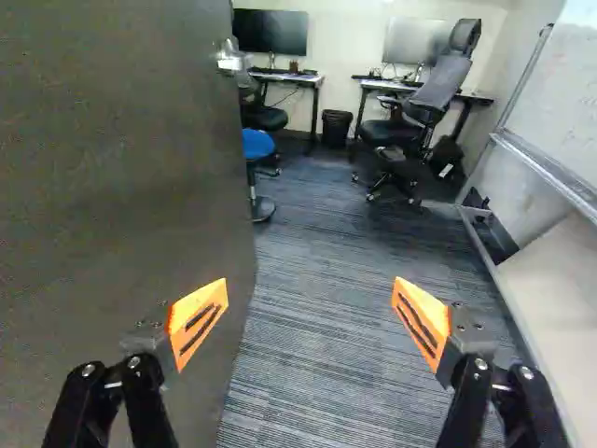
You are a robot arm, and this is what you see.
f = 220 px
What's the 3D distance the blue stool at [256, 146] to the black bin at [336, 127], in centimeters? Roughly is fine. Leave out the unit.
177
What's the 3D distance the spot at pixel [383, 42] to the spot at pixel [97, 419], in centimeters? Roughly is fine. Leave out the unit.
317
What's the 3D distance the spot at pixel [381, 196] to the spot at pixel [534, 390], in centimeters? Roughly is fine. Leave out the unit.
206
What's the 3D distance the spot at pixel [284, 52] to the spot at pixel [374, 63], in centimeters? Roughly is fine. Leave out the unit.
100
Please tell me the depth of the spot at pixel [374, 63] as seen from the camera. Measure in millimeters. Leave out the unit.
2432
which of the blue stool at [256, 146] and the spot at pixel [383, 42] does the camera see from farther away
spot at pixel [383, 42]
